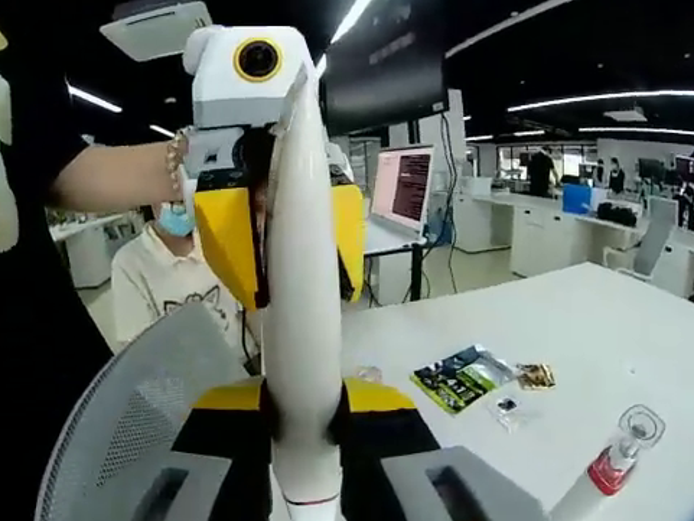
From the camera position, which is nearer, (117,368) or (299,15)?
(117,368)

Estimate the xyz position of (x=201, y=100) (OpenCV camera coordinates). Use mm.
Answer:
(-81, -92, 142)

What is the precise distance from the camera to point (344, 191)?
4.73 inches

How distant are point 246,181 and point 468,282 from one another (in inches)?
115.43

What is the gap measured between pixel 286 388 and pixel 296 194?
5.9cm

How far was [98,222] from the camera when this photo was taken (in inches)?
109.85

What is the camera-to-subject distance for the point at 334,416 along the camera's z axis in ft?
0.307

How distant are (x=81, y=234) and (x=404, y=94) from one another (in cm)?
382.4

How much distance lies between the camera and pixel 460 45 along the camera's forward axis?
290.8cm

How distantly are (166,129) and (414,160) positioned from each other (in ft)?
17.107

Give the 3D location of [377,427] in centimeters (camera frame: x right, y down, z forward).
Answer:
(1.0, 4.8, 7.9)

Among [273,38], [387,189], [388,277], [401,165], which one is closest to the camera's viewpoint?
[273,38]

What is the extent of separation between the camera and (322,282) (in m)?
0.084

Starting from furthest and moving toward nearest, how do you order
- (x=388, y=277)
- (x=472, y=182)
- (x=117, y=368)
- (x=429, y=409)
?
(x=472, y=182) → (x=388, y=277) → (x=429, y=409) → (x=117, y=368)

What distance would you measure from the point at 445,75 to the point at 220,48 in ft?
1.759

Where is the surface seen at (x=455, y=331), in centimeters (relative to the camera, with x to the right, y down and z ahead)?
(21.9, 14.2, 57.6)

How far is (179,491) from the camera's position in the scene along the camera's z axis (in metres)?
0.044

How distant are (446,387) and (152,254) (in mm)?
739

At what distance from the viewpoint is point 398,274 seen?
227.8 cm

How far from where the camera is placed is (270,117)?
0.163 meters

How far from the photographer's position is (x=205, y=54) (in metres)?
0.132

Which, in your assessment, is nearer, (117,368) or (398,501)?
(398,501)

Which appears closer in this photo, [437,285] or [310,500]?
[310,500]
